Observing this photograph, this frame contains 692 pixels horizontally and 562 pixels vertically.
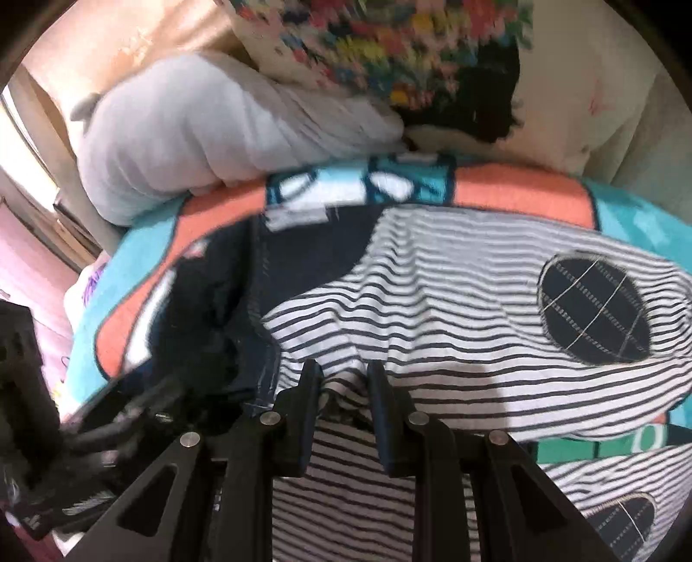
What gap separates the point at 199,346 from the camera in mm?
132

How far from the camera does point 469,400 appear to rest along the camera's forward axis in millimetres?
99

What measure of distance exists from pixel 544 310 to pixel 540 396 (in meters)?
0.052

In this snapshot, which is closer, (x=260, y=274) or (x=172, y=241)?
(x=260, y=274)

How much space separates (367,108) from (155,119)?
0.592 feet

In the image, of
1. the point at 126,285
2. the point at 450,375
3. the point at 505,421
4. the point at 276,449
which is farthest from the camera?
the point at 126,285

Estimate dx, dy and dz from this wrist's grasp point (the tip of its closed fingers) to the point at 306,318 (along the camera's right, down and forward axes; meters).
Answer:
(-0.019, -0.025, 0.004)

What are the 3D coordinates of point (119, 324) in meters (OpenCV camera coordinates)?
(-0.231, 0.030, 0.202)

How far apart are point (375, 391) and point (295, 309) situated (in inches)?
2.52

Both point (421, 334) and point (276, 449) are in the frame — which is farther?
point (421, 334)

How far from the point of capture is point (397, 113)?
0.160 metres

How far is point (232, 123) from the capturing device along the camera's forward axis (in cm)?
16.7

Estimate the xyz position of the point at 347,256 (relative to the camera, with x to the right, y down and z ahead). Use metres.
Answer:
(0.003, -0.023, 0.151)

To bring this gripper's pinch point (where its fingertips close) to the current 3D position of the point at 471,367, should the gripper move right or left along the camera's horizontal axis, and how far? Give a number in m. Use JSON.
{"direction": "right", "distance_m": 0.058}

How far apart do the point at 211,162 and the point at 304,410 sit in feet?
0.730

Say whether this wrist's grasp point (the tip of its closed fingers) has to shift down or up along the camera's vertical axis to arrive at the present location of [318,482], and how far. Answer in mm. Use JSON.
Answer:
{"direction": "down", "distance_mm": 48}

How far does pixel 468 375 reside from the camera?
105 millimetres

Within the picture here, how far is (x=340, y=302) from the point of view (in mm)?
136

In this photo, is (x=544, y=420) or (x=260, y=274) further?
(x=260, y=274)

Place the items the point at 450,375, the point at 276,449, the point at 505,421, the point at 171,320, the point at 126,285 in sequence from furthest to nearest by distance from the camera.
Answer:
the point at 126,285 > the point at 171,320 > the point at 450,375 > the point at 505,421 > the point at 276,449

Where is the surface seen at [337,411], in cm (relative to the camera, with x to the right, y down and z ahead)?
(-0.2, 5.0, 10.9)

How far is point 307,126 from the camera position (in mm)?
183

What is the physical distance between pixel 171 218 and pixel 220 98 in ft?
0.571

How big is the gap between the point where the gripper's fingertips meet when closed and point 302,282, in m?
0.052

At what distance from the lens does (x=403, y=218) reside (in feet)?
0.531

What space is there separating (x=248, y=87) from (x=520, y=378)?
26.8 cm

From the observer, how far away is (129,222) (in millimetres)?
295
